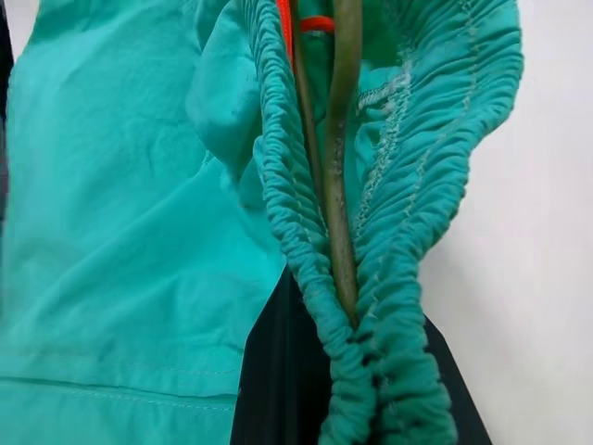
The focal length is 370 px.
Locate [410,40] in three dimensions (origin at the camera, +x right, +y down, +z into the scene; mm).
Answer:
(27, -42, 83)

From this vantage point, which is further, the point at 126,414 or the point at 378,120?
the point at 126,414

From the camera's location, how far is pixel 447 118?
69mm

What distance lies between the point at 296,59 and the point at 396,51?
0.081 ft

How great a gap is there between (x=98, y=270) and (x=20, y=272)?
0.146 ft

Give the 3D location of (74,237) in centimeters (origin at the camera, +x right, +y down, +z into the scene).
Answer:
(-8.7, 0.6, 14.5)

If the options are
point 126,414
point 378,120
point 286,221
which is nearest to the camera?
point 286,221

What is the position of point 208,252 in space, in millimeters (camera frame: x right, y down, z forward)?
(-31, 11, 136)

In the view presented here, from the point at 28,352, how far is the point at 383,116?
14.6 centimetres

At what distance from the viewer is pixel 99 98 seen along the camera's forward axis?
0.565ft

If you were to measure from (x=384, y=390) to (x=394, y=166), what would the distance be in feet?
0.138

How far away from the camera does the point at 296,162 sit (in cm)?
7.3

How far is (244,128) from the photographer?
10.5cm

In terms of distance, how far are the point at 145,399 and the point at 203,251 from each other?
0.171ft

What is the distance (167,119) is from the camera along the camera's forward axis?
165 mm

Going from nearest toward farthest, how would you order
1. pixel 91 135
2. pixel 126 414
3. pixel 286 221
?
pixel 286 221 < pixel 126 414 < pixel 91 135

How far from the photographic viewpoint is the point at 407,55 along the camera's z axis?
85mm

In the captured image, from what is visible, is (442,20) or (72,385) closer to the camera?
(442,20)

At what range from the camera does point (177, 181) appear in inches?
5.88

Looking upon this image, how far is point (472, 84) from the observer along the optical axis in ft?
0.224

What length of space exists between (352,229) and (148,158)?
0.115 m

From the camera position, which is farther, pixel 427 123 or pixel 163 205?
pixel 163 205

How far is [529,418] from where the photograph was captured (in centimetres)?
14.8
